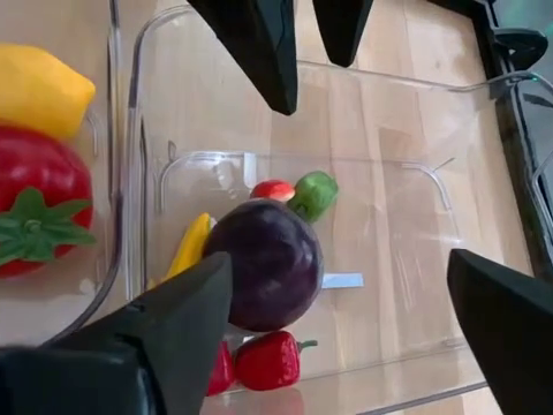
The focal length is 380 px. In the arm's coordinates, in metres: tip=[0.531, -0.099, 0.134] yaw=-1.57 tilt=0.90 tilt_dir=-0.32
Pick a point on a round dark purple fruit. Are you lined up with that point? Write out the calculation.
Round dark purple fruit: pixel (264, 264)
Spot straight below the gripper: (245, 329)
Gap right in the picture ≈ 0.002 m
Gap up in the picture ≈ 0.029 m
Picture right, in the arm's axes = (cos(yaw), sin(yaw)) = (cos(-1.57), sin(-1.57)) = (0.001, -1.000)
Picture up, in the arm's axes = (-sin(yaw), cos(yaw)) = (1.000, 0.001)
Move = gap right · picture right + gap up · picture up = 0.002 · (0.001, -1.000) + 0.029 · (1.000, 0.001) = (0.029, -0.002) m
New position = tip + move = (0.531, -0.099) + (0.029, -0.002) = (0.560, -0.101) m
Length of the move = √(0.029² + (-0.002)²) = 0.029 m
Lined up (within 0.02 m)? 0.029 ≥ 0.02, so no
